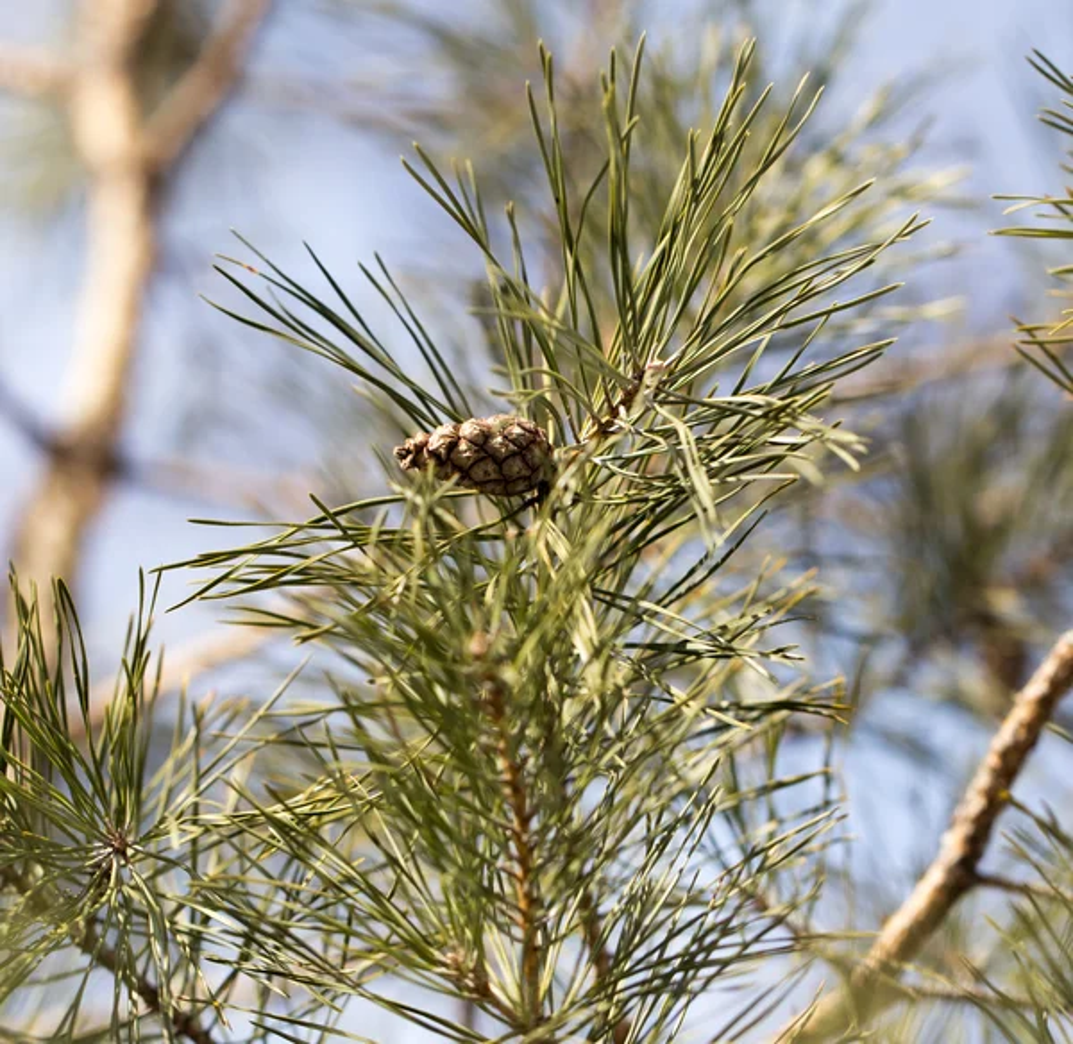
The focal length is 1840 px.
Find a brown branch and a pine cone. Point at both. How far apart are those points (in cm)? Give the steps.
Brown branch: at (517, 833), depth ≈ 46.3 cm
Pine cone: at (483, 454), depth ≈ 46.5 cm
Offset in the image plane ≈ 9.6 cm
Depth offset = 46.5 − 46.3 = 0.2 cm
Distance = √(offset in the image plane² + depth offset²) = √(9.6² + 0.2²) = 9.6 cm
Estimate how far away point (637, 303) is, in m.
0.491
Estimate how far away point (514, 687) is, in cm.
44.4
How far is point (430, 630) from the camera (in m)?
0.439
